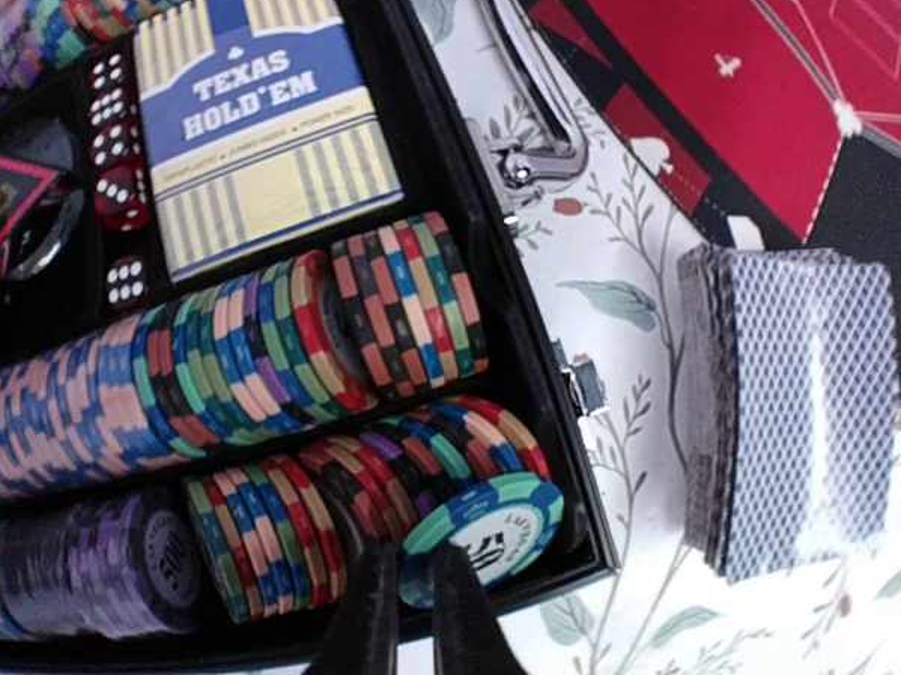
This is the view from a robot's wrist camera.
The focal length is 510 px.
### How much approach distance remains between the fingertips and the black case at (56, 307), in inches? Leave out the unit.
2.5

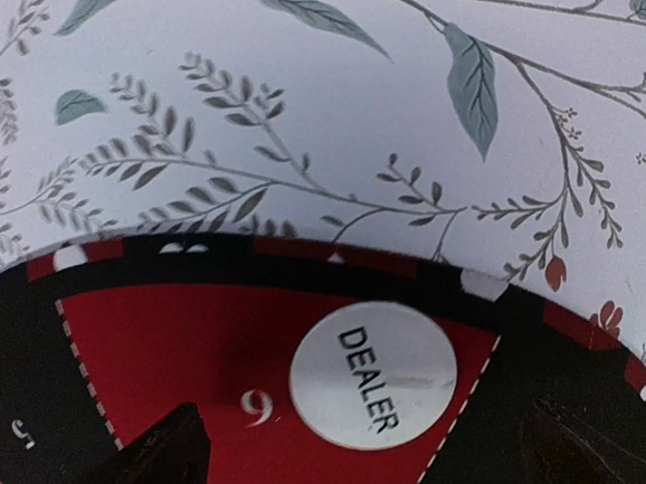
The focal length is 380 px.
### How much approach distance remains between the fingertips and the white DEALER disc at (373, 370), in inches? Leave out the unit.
0.5

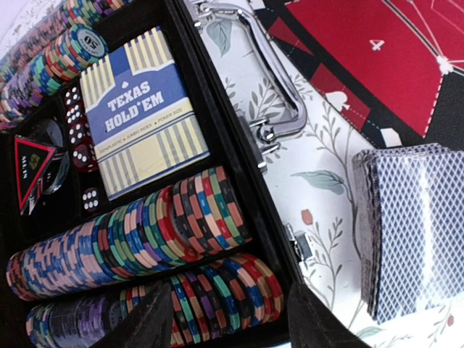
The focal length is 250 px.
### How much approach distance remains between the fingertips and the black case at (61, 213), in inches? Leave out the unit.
2.3

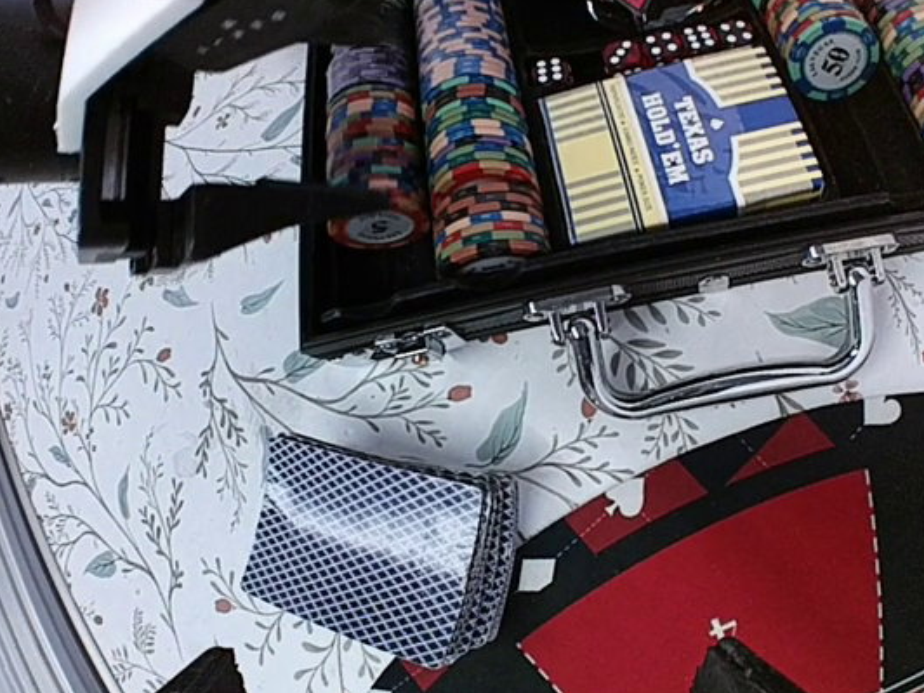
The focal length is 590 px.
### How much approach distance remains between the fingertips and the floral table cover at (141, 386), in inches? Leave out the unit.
7.8

